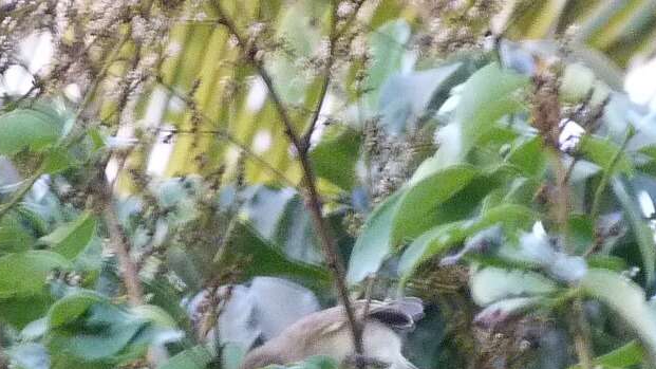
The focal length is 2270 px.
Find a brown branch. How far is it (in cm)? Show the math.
Location: (119, 243)
Endpoints: (100, 169), (138, 305)
Size in pixels = √((138 - 100)² + (305 - 169)²) = 141 px
Physical size ≈ 6.4 cm
Distance = focal length · physical size / size in pixels = 2270 · 6.4 / 141 = 103.0 cm
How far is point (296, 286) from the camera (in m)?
1.198
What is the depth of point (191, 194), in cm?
101.2
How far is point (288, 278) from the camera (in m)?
1.211
